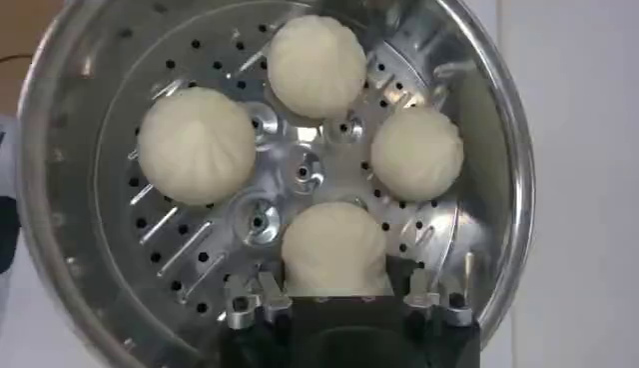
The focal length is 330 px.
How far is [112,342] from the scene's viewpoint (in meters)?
0.14

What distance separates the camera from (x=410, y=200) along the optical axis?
26.9 centimetres

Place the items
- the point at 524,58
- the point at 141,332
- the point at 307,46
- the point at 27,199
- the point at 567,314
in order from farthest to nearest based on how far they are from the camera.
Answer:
the point at 524,58
the point at 567,314
the point at 307,46
the point at 141,332
the point at 27,199

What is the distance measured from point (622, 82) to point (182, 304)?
0.63 metres

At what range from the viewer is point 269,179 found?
245 mm

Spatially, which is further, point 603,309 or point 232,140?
point 603,309

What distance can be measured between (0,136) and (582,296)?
118.6 cm

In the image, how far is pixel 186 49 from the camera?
24.1 cm

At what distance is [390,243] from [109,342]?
193 millimetres

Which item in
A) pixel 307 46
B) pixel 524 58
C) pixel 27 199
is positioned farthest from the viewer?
pixel 524 58

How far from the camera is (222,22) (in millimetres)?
252

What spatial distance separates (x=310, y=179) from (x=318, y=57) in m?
0.09

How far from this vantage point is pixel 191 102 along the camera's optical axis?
0.19 meters

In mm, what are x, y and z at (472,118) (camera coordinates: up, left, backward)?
(55, -119, -255)

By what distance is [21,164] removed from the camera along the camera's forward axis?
0.473ft

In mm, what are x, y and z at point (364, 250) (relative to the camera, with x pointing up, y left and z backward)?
(-37, -26, -195)

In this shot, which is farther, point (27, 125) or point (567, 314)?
point (567, 314)

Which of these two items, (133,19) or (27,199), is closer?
(27,199)

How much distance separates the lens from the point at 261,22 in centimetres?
26.2

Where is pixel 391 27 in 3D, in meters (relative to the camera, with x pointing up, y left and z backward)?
(0.130, -0.057, -0.262)

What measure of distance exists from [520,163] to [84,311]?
26.6cm

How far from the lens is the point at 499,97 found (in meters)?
0.23

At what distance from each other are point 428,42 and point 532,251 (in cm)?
33.0
